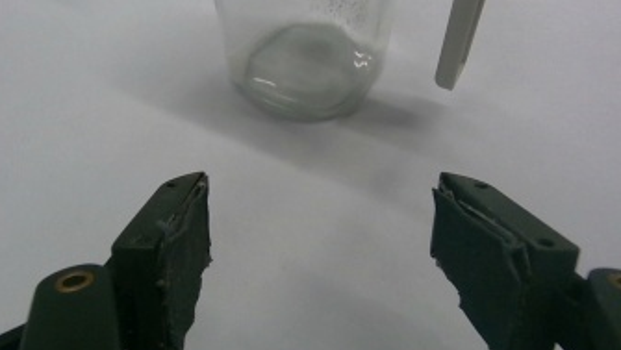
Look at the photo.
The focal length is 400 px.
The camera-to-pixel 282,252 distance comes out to 15.5 centimetres.
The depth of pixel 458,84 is 21.1 centimetres.
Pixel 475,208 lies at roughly 8.6 centimetres from the camera.
